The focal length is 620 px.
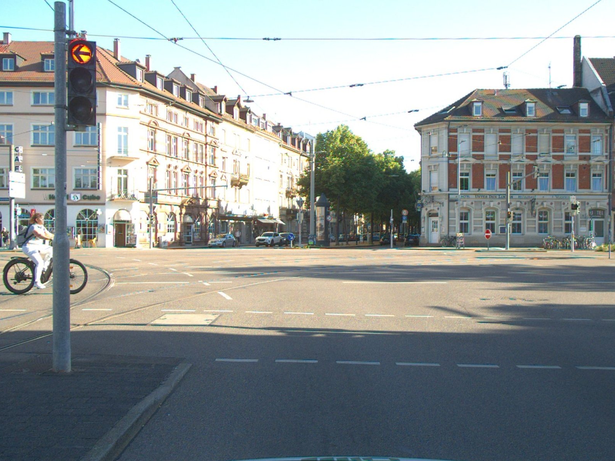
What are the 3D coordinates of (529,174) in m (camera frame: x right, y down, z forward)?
(17.12, -4.11, 47.49)

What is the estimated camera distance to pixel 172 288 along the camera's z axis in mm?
14632

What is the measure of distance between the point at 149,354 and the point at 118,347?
0.53m

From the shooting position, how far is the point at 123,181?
58.3 m

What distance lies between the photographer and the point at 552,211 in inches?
2272

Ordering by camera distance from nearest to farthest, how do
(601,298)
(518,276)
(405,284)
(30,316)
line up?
1. (30,316)
2. (601,298)
3. (405,284)
4. (518,276)

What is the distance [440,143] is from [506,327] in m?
50.2

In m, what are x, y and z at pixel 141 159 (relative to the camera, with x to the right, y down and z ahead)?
(-15.95, -6.51, 59.77)

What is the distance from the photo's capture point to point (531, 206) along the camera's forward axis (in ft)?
189

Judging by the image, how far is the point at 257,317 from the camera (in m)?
10.1

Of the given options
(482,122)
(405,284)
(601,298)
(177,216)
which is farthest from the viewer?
(177,216)

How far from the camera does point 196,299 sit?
12352 mm

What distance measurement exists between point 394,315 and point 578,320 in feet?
10.2

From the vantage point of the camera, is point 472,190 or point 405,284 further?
point 472,190

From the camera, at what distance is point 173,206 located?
65804mm

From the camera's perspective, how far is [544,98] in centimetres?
6097

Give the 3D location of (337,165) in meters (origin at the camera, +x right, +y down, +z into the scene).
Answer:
(3.24, -6.71, 66.87)

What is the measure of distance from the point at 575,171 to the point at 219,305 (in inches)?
2125

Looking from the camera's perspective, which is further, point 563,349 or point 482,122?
point 482,122

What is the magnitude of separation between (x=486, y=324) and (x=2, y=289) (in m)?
10.8

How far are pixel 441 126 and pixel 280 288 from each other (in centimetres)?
4650

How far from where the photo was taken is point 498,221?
189 ft

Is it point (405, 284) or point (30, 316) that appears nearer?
point (30, 316)
